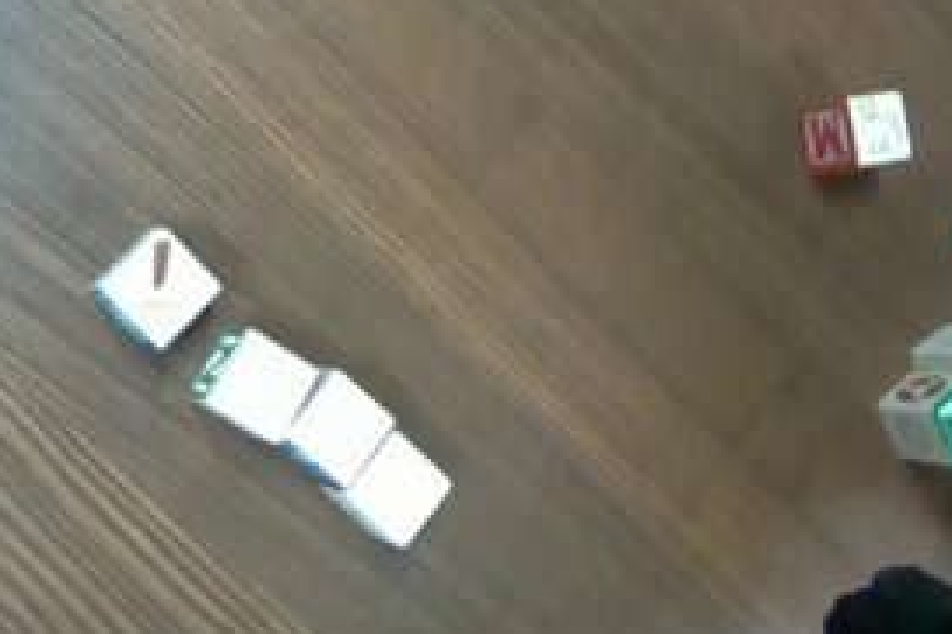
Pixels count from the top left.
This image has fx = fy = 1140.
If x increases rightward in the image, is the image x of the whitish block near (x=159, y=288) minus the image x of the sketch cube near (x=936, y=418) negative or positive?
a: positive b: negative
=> b
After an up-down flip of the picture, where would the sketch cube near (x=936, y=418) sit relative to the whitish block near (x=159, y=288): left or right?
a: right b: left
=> a
